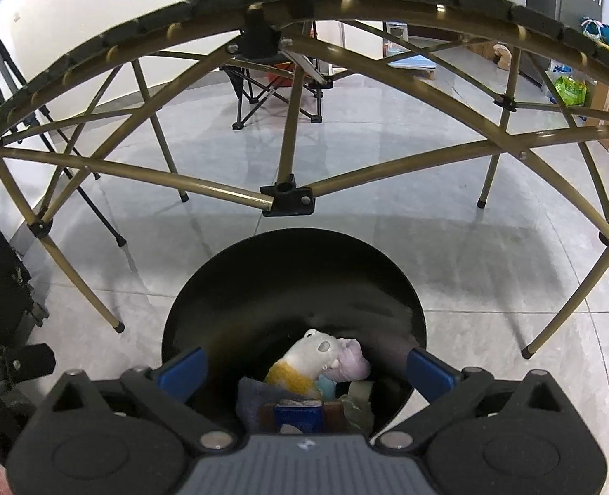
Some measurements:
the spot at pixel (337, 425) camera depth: 12 in
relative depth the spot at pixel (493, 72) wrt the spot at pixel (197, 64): 70 in
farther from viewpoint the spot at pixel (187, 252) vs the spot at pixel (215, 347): the spot at pixel (187, 252)
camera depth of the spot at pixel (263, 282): 14 in
